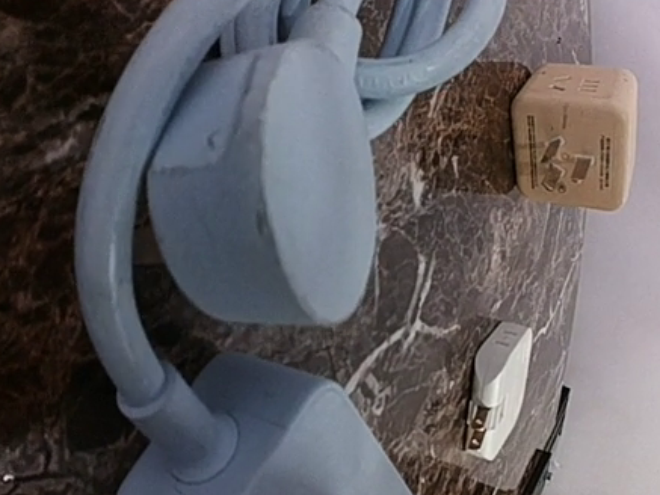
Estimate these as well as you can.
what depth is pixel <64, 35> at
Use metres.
It's about 0.064 m away.
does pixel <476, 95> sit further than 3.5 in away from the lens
Yes.
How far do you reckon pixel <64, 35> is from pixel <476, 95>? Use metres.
Close to 0.161 m.
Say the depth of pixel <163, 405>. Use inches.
I'd say 2.6 in.
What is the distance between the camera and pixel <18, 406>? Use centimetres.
The camera is 6.5 cm from pixel <18, 406>.
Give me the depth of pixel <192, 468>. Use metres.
Roughly 0.074 m from the viewpoint.
